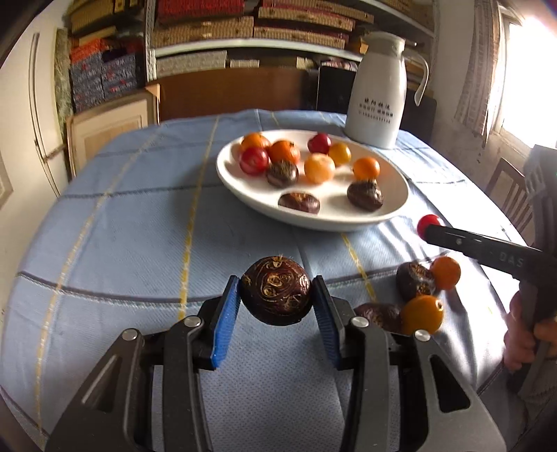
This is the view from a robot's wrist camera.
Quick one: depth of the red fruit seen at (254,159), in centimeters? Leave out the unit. 25.4
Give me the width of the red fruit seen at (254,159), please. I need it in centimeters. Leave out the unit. 3.7
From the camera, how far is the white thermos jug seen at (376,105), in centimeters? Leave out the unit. 38.3
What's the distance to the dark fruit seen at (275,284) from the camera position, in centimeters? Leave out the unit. 11.1
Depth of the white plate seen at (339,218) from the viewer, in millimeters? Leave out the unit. 174
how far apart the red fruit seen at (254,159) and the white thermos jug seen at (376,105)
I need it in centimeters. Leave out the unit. 34.0
